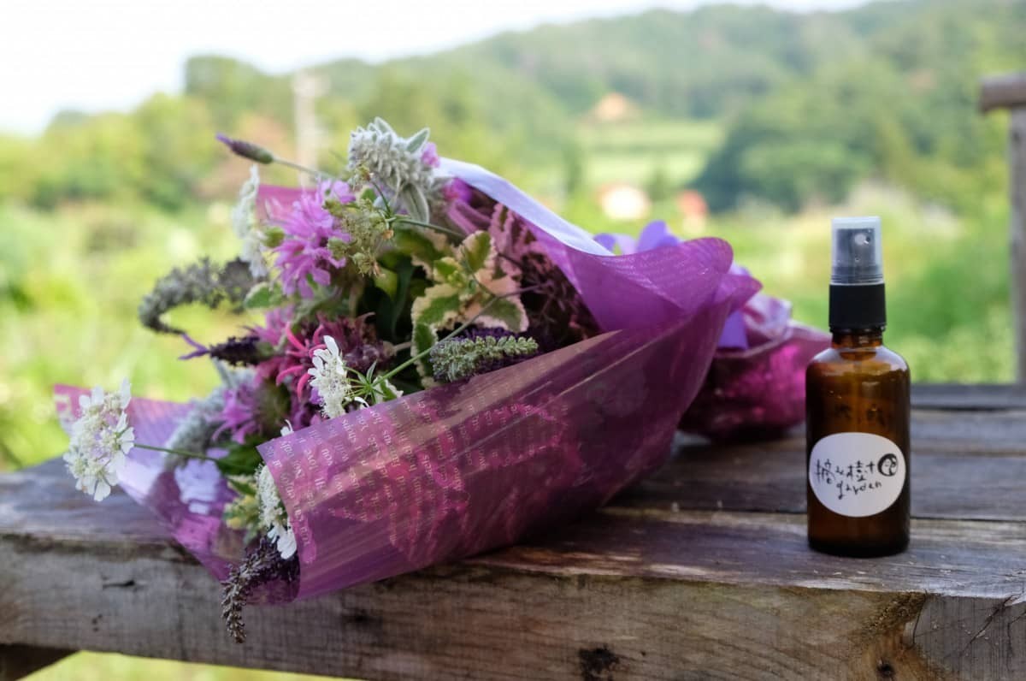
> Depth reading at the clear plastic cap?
About 0.522 metres
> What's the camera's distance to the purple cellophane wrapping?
About 0.516 metres
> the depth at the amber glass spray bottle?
About 0.524 metres
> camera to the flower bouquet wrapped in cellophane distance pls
About 0.534 metres
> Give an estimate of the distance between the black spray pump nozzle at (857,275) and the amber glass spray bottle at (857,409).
About 0.048 metres
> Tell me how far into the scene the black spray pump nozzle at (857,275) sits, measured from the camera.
About 0.522 metres
